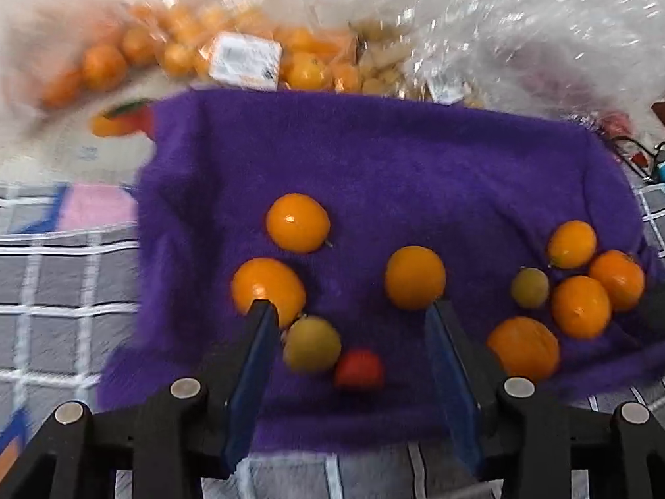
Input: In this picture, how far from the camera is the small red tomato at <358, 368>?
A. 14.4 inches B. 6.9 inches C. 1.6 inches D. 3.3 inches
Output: B. 6.9 inches
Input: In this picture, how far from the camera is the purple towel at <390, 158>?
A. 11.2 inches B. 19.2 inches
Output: A. 11.2 inches
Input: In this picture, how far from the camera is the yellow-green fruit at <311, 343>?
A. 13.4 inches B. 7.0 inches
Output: B. 7.0 inches
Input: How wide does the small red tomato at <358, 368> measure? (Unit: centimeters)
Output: 2.3 centimeters
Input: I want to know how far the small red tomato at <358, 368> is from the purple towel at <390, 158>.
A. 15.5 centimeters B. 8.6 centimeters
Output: A. 15.5 centimeters
